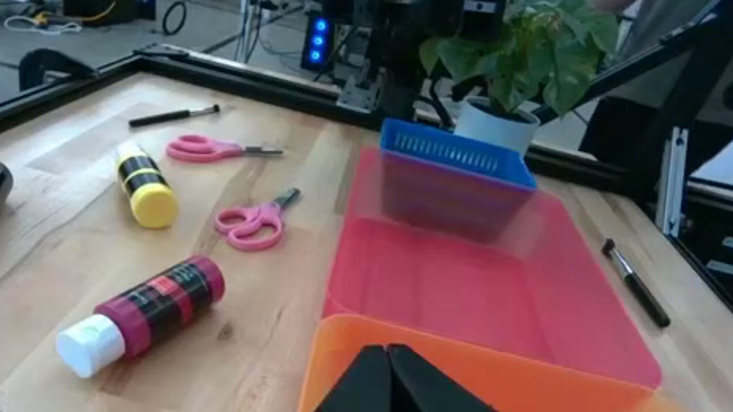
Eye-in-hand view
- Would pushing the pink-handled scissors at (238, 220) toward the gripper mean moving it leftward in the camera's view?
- No
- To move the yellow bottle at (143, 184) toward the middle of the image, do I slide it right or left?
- Right
